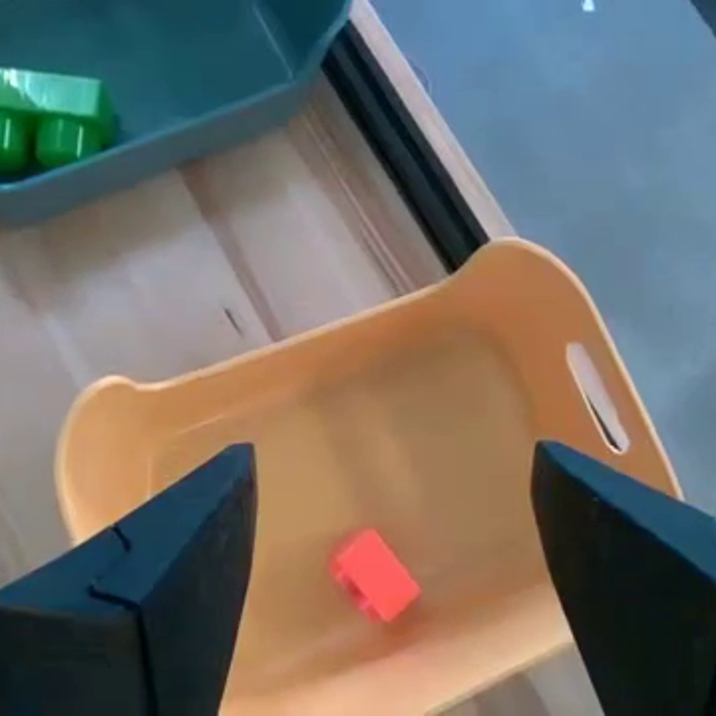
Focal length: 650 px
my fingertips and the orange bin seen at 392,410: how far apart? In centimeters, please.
I'd put it at 20.3 cm.

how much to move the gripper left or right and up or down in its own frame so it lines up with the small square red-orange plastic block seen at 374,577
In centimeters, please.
The gripper should go 0.4 cm to the right and 12.1 cm down.

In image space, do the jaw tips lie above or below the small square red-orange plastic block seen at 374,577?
In the image, the jaw tips are above the small square red-orange plastic block seen at 374,577.

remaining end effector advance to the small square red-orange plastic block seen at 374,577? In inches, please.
4.8 in more.

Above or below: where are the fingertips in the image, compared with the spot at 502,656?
The fingertips appear above the spot at 502,656 in the image.

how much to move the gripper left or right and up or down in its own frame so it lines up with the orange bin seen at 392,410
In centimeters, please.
The in-plane displacement from the gripper axis to the orange bin seen at 392,410 amounts to 1.5 cm to the right and 7.7 cm down.

